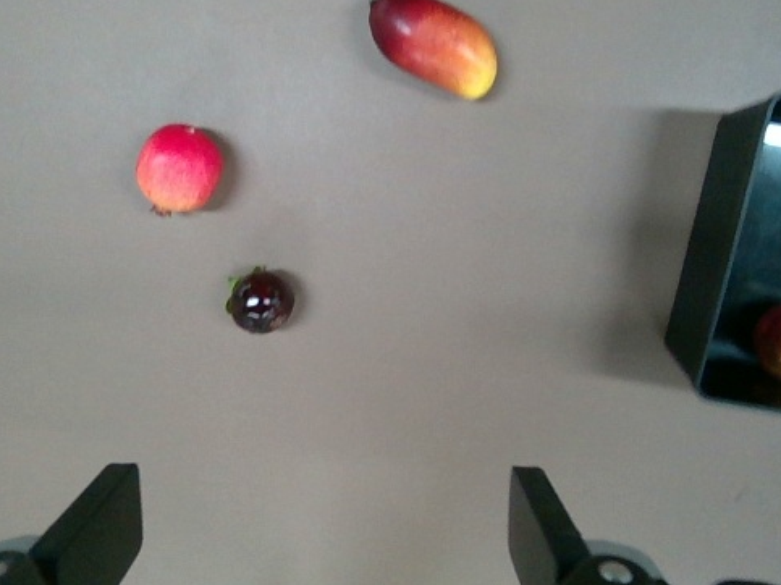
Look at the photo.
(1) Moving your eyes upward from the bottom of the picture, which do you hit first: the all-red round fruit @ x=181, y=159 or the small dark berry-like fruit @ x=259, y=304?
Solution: The small dark berry-like fruit
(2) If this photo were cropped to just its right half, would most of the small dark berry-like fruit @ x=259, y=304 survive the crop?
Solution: No
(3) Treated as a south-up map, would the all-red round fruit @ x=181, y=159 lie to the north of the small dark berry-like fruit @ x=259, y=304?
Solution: No
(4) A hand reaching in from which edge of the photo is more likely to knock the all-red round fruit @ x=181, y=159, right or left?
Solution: Left
